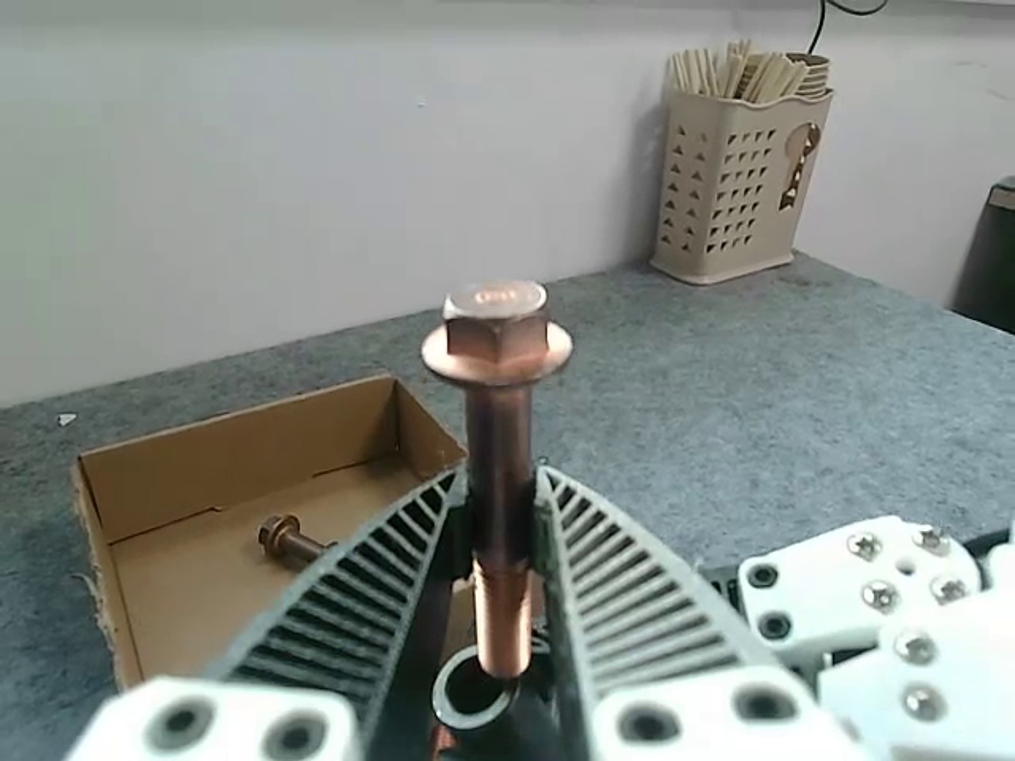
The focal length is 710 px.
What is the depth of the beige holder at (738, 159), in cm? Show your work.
Actual span ≈ 15.8 cm
Edge pixels: (730, 278), (750, 103)
Span in the image = sqrt((750 - 730)^2 + (278 - 103)^2) = 176 px
Distance = focal length * actual span / span in the image = 710 * 15.8 / 176 = 63.7 cm
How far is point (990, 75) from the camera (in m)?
0.904
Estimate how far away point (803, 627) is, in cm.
13.1
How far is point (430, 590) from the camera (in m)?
0.107
